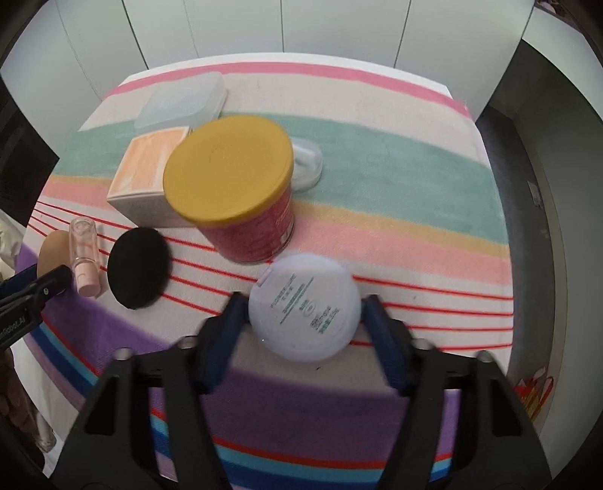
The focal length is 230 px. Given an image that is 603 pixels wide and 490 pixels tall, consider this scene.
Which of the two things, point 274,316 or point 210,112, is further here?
point 210,112

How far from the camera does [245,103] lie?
0.190 metres

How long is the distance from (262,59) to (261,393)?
34.0cm

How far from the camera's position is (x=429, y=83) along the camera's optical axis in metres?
0.219

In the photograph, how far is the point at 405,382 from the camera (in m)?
0.061

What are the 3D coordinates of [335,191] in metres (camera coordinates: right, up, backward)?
(0.022, 0.030, -0.150)

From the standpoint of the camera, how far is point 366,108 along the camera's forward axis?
18.7 centimetres

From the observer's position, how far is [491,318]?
11.5cm

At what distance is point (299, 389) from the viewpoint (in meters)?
0.105

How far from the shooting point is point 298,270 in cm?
11.4

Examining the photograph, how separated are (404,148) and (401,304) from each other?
12.4cm

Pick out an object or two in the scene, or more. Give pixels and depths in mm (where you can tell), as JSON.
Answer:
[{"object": "clear round lid", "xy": [307, 168]}, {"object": "yellow lid", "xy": [234, 189], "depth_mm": 80}, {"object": "round white compact", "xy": [303, 306], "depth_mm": 107}]

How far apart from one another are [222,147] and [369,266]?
0.101 metres

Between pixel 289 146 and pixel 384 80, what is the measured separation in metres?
0.215

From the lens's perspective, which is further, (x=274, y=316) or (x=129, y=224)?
(x=129, y=224)

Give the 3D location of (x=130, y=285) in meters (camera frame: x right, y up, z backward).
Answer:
(-0.110, -0.031, -0.116)

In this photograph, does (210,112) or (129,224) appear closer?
(129,224)

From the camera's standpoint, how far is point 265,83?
0.671 feet
